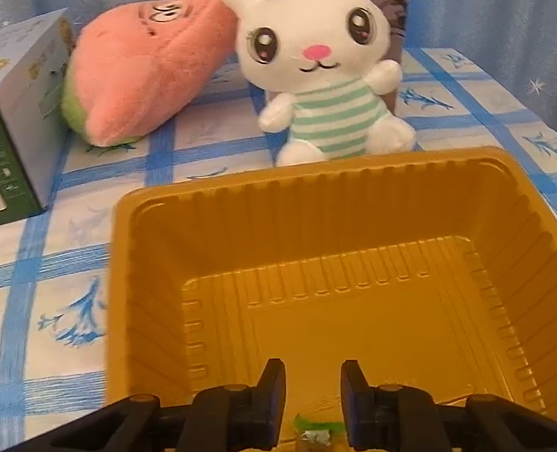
Please determine how far apart point [206, 298] and point [85, 226] are. Use inches.
Answer: 5.6 inches
How far is point [134, 381] away from point [234, 107] in inches?
Answer: 13.5 inches
Please report the distance between the lens and point [206, 298]. Use inches.
Answer: 11.0 inches
the camera and point [85, 226] less than 20 inches apart?
Answer: Yes
the camera and point [535, 305] more than 4 inches apart?
Answer: Yes
Range to point [134, 381] in inches?
Answer: 7.2 inches
Measured from the camera, is point [394, 334] farther than point [424, 125]?
Answer: No
